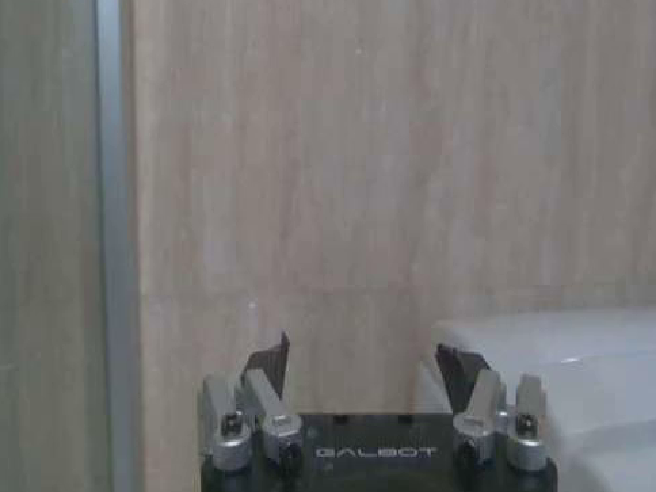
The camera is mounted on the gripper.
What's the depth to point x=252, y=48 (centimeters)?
approximately 52.6 centimetres

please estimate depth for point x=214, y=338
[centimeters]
approximately 55.9 centimetres

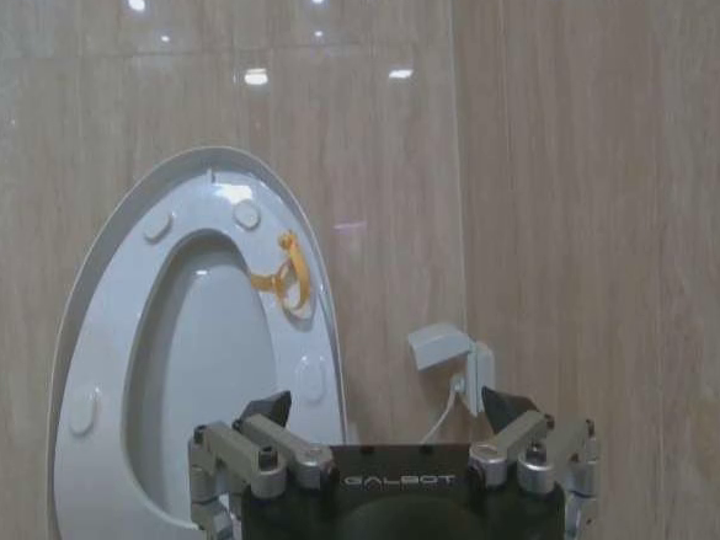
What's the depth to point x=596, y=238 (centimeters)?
approximately 43.7 centimetres

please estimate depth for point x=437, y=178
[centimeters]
approximately 87.8 centimetres

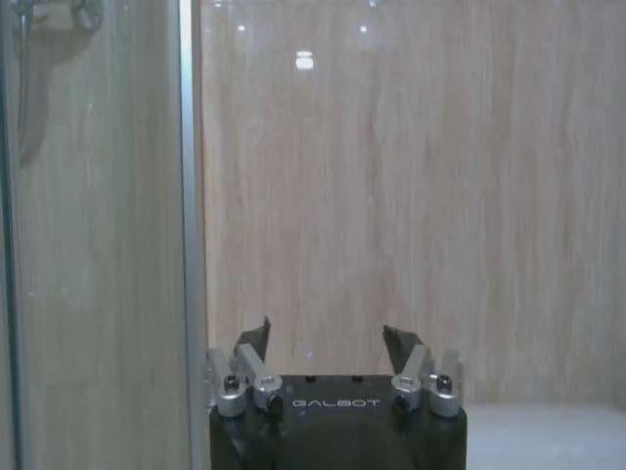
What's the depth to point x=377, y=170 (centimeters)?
approximately 64.2 centimetres

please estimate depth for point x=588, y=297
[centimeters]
approximately 65.8 centimetres

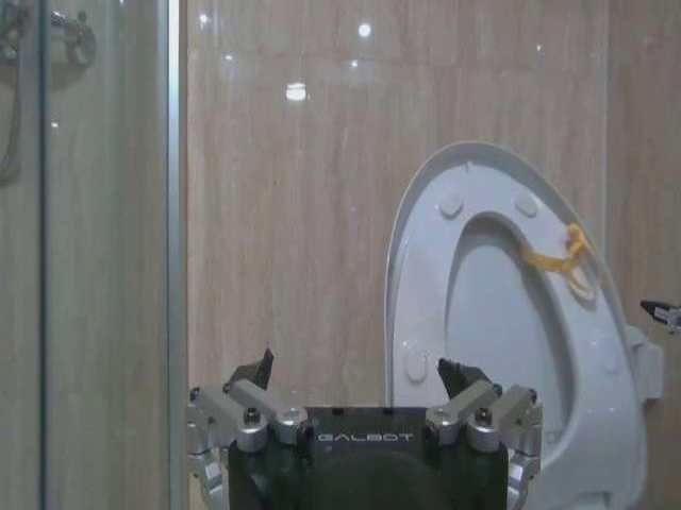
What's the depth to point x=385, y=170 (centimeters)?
approximately 82.1 centimetres

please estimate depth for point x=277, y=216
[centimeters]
approximately 79.9 centimetres

